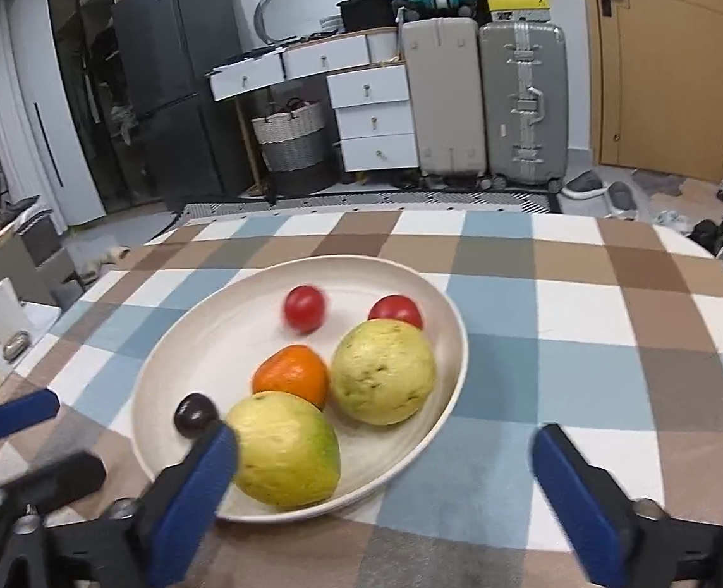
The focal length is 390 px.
Q: Which is closer: the surface at <528, 81>, the surface at <583, 86>?
A: The surface at <528, 81>.
Q: What depth does the camera see the surface at <188, 499> at?
A: About 0.2 feet.
Q: Give me the range from the camera to the surface at <662, 116>.
A: About 4.7 feet.
